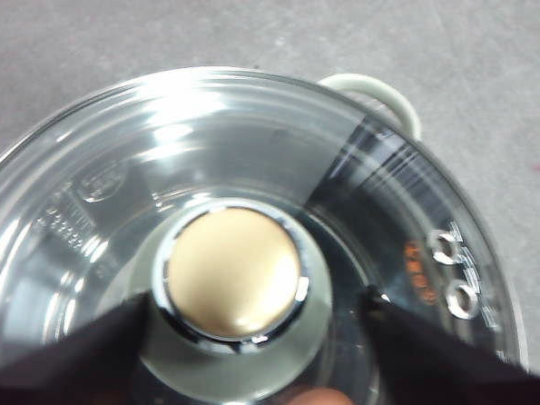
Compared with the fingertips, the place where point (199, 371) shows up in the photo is lower.
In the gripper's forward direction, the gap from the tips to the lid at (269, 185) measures 124 millimetres.
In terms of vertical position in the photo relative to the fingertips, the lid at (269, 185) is further up.
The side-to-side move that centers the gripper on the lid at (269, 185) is 8 millimetres to the right.
